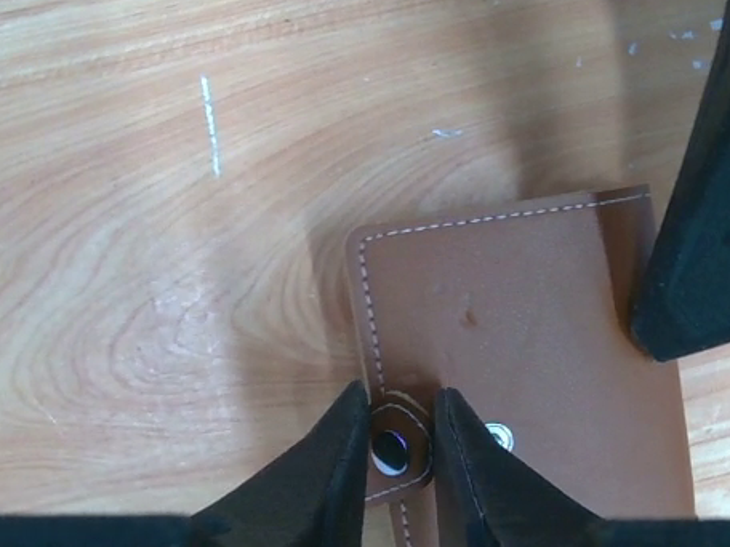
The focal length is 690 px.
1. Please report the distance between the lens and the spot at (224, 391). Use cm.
16.8 cm.
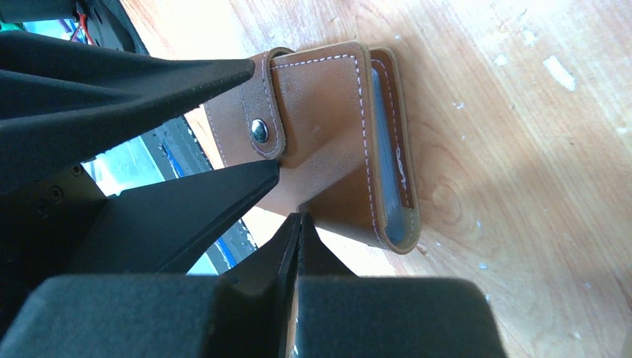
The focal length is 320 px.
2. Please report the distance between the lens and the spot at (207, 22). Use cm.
17.2 cm.
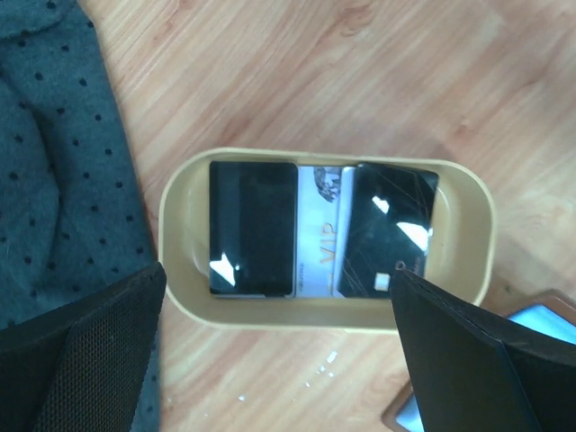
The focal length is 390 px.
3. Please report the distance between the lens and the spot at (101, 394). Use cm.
9.4 cm.
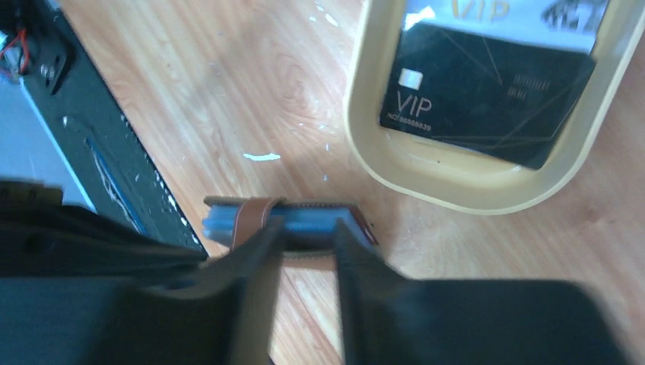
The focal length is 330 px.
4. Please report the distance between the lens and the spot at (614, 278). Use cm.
16.2 cm.
